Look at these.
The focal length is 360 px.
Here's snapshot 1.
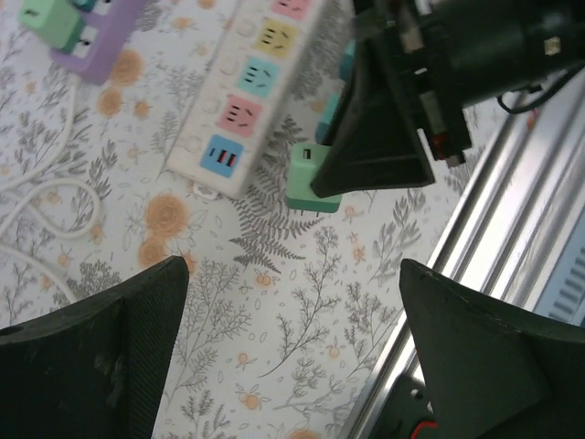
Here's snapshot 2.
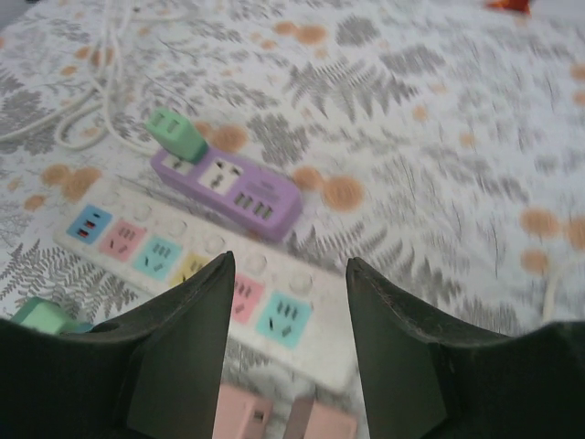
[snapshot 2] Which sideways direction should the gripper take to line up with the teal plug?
left

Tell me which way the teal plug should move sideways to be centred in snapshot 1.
right

